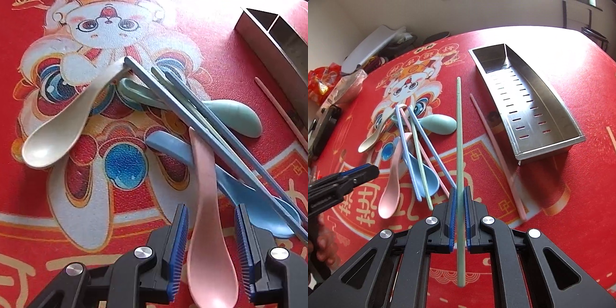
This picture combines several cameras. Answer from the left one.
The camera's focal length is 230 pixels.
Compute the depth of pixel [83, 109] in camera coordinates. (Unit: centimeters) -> 18.3
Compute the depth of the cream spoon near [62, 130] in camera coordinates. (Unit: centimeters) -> 17.4
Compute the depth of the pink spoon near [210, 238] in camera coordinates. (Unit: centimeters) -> 15.1
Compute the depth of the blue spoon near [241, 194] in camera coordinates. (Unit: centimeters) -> 17.5
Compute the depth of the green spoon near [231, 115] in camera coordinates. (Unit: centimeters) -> 20.3
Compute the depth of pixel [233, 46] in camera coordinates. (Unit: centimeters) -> 28.3
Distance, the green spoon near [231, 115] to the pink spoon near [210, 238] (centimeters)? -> 11.4
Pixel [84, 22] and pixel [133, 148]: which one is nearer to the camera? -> pixel [133, 148]
